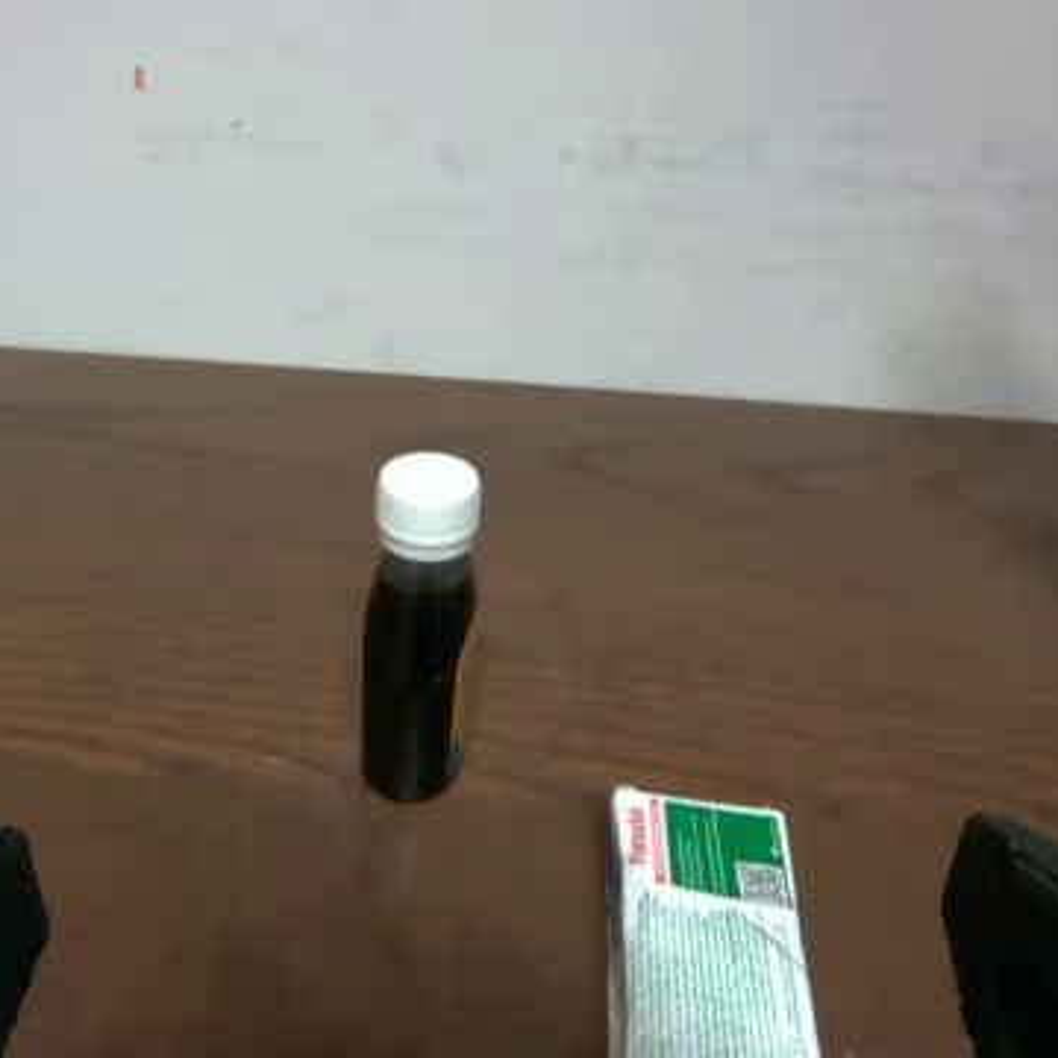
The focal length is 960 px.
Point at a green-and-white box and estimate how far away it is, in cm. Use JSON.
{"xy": [709, 983], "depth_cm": 23.2}
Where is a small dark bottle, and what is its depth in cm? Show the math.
Position in the image: (421, 606)
Edge pixels: (365, 623), (471, 631)
Span in pixels = sqrt((471 - 365)^2 + (631 - 623)^2) = 106 px
Actual span ≈ 3.2 cm
Depth = focal length * actual span / span in pixels = 960 * 3.2 / 106 = 29.0 cm
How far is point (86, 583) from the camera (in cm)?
41.3
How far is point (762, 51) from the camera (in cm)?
51.3
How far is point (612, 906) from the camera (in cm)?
26.5
